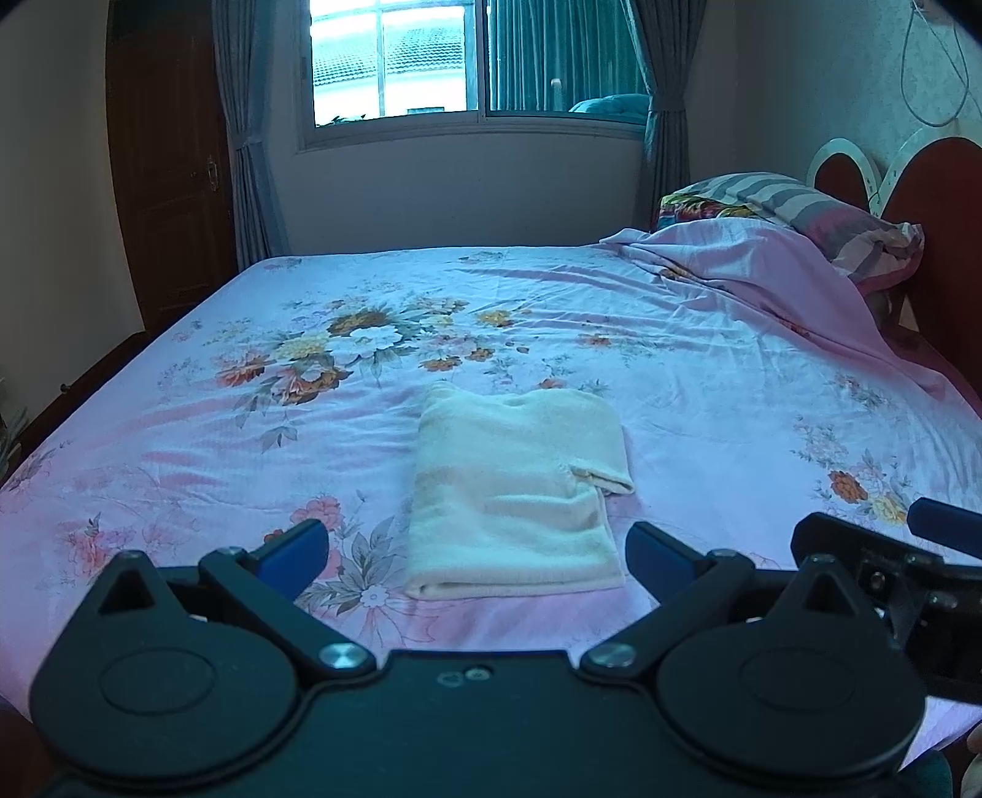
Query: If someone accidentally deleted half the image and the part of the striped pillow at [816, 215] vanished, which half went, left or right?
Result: right
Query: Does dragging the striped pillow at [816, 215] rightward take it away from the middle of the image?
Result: yes
